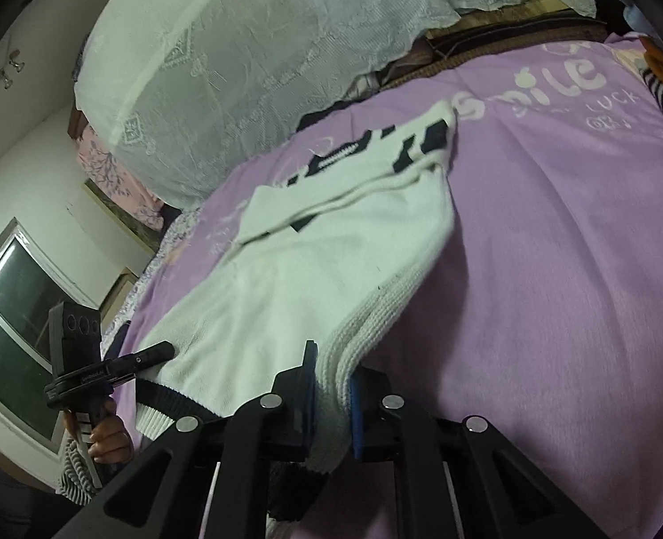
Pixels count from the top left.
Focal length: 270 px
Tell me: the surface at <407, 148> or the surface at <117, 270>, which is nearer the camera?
The surface at <407, 148>
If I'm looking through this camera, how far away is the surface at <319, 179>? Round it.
38 centimetres
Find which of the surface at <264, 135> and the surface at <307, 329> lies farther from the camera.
The surface at <264, 135>
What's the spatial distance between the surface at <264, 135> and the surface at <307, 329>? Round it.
84 centimetres
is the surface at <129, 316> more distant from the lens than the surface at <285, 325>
Yes
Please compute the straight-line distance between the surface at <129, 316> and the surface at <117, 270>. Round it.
103 centimetres
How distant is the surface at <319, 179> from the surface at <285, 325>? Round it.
25 centimetres
